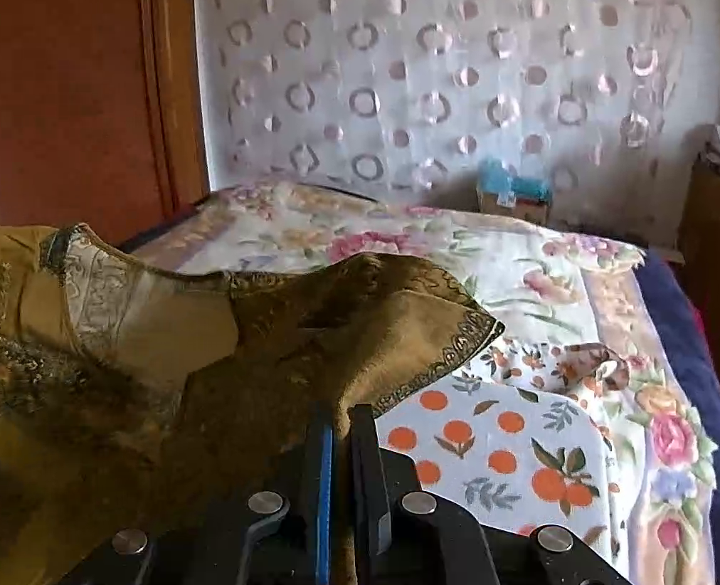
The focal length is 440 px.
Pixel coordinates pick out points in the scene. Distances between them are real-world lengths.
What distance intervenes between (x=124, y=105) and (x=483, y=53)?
4.589 ft

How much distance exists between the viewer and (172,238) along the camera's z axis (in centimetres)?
105.6

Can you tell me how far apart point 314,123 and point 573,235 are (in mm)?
1302

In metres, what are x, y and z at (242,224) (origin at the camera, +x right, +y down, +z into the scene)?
(-0.318, -0.186, 1.176)

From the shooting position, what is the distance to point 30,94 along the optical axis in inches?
28.27

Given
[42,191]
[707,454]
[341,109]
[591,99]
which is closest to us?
[707,454]

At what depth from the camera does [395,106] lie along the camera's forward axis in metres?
1.843

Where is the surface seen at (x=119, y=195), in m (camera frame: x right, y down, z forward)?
(-0.660, -0.275, 1.086)

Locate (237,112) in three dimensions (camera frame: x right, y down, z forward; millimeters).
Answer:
(-605, -910, 2061)

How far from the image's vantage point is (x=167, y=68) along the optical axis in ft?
3.747

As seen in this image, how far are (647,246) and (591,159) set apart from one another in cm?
44.7

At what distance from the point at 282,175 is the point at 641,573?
211.8 cm

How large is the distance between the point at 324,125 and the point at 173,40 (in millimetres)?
875

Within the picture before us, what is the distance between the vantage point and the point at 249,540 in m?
0.065

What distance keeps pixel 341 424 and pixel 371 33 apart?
197.9cm

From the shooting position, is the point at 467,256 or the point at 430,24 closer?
the point at 467,256

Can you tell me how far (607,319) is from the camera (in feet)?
2.743

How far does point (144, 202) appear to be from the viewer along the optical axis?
3.924ft

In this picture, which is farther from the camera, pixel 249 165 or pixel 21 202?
pixel 249 165

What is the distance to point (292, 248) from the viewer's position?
1086 millimetres

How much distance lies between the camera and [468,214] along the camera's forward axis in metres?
1.311

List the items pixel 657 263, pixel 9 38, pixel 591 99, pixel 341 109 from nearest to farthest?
pixel 9 38 < pixel 657 263 < pixel 591 99 < pixel 341 109

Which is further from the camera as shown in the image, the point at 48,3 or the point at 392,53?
the point at 392,53
